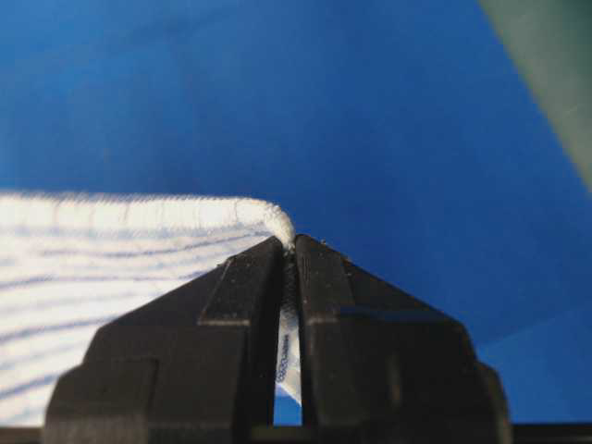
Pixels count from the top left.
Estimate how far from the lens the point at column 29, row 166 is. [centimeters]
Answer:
roughly 37.1cm
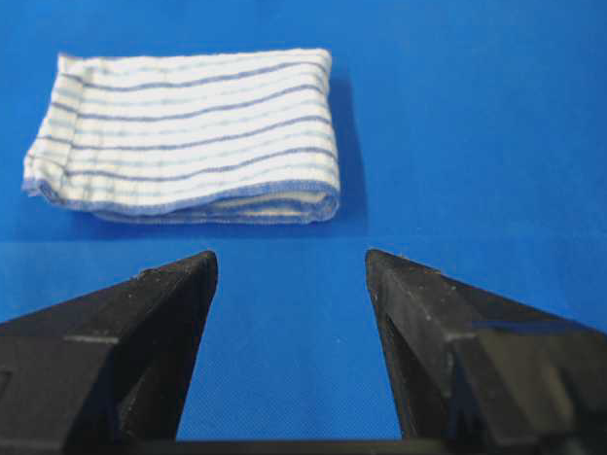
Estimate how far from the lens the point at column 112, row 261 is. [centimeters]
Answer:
roughly 34.3cm
